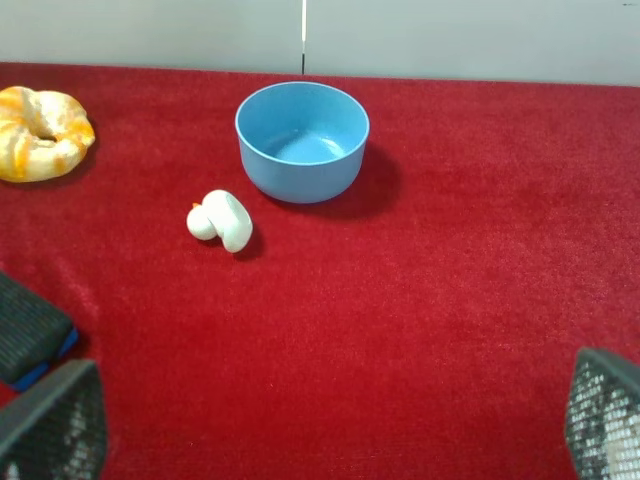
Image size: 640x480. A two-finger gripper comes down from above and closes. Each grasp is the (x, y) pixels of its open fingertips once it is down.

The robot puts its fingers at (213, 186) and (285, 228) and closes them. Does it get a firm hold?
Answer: No

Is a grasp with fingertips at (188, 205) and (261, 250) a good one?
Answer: Yes

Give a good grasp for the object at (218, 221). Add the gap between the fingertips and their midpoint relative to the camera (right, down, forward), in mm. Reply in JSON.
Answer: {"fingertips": [[189, 207], [257, 249]], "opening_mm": 74, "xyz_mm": [-78, -13, 495]}

